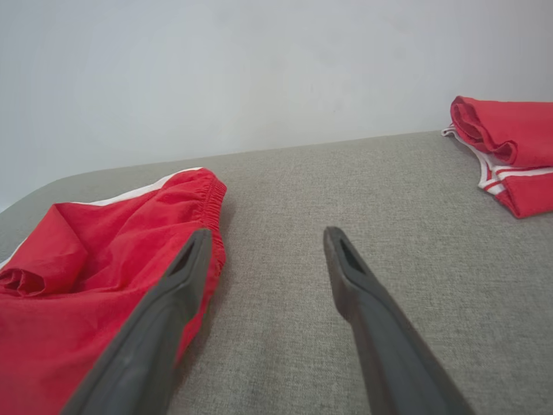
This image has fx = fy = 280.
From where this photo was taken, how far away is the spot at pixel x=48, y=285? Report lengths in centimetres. The camera is 19.0cm from the spot at pixel x=48, y=285.
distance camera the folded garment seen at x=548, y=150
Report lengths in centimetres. Roughly 19.4cm from the viewpoint.
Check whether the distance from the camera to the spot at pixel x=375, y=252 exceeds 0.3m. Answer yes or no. No.
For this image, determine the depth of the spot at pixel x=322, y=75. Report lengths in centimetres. Around 46.1cm.
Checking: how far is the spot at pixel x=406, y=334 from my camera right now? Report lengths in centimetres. Maybe 6.3cm.
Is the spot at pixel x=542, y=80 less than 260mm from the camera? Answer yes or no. No.
